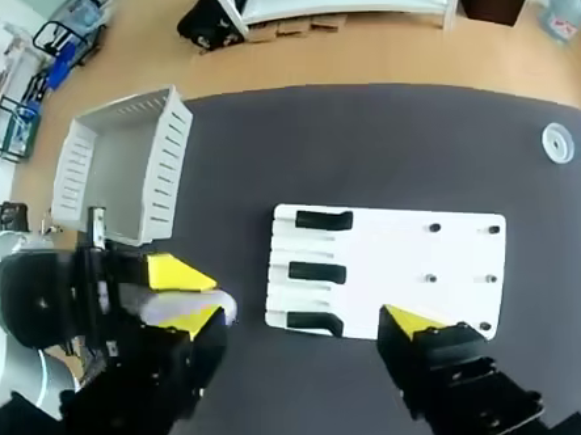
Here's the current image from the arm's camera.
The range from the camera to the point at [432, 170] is 12.3 in.
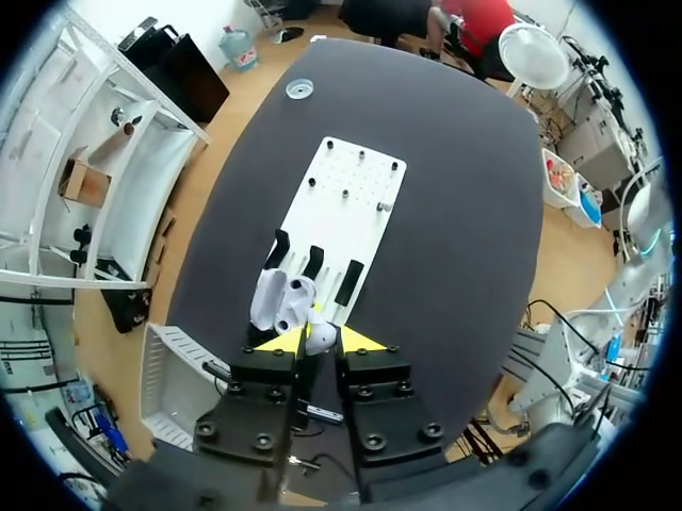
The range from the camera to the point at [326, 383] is 13.1 in.
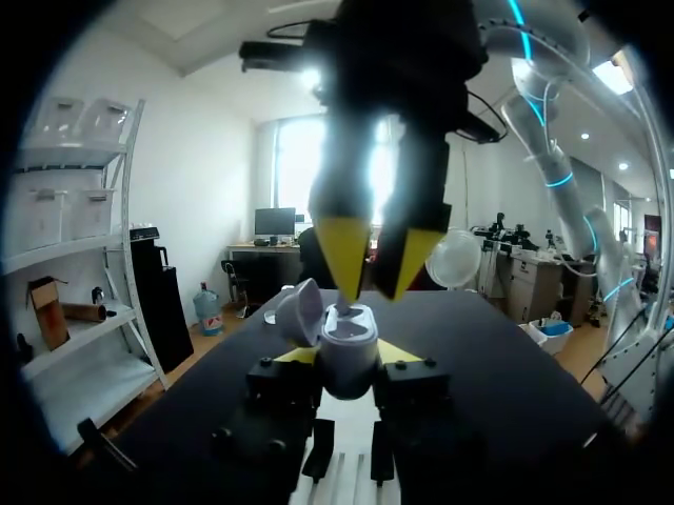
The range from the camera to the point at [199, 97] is 57.6 in.
